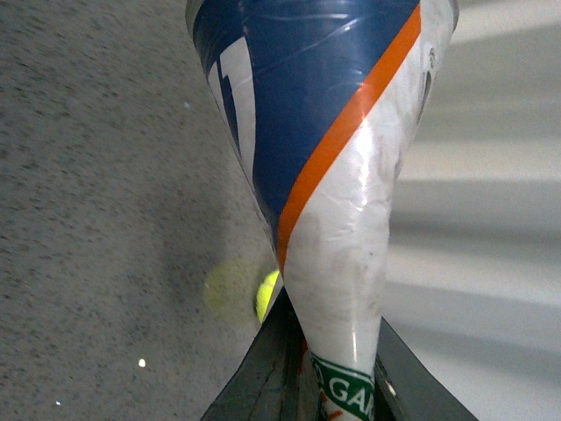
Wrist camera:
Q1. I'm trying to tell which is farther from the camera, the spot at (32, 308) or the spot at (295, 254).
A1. the spot at (32, 308)

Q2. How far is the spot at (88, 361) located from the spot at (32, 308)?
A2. 4.9 centimetres

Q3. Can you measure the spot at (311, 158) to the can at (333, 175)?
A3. 0.5 centimetres

